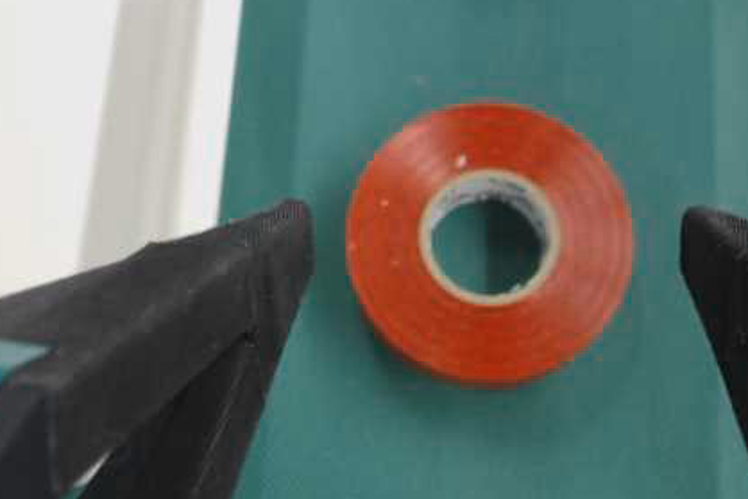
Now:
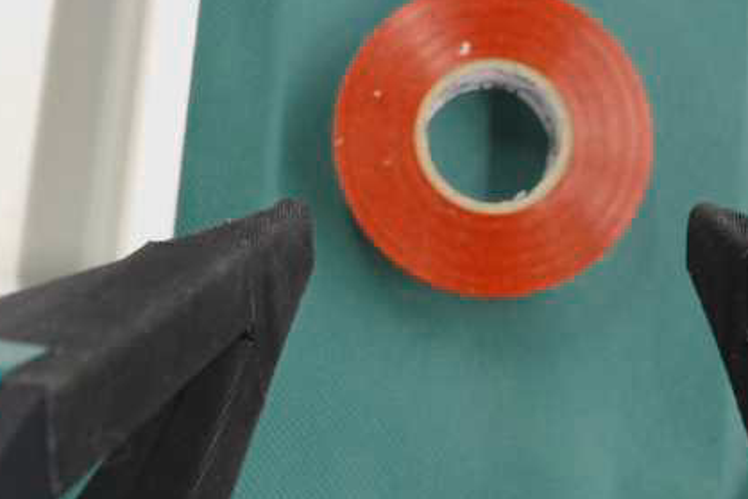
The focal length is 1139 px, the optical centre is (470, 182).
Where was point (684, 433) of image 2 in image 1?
out of view
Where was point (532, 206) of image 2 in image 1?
[527, 297]
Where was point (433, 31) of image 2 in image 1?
[433, 147]
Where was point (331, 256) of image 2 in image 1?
[346, 354]
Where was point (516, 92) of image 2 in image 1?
[509, 201]
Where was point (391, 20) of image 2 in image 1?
[395, 139]
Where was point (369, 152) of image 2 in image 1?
[379, 254]
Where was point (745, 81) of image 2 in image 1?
[715, 186]
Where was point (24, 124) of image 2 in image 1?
[70, 244]
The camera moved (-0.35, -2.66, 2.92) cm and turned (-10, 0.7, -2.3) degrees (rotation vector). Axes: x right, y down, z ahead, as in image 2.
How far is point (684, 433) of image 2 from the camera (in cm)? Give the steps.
In image 1: out of view, so can't triangulate
Depth by eye ≈ 27.5 cm
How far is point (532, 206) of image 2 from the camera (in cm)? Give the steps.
In image 1: (527, 297)
Lens distortion: small
Without the rotation = (527, 297) rotated by (10, -0.7, 2.3) degrees = (512, 100)
Shift in y = 100 − 206 = -106 px
Pixels from centre = 100 − 182 = -82 px
Depth = (focal length × move down − pixels from centre × move ahead) ÷ shift = (1139 × (-2.66) − (-82) × 2.92) ÷ (-106) = (-3029.74 − (-239.44)) ÷ (-106) = -2790.3 ÷ (-106) = 26.3 cm
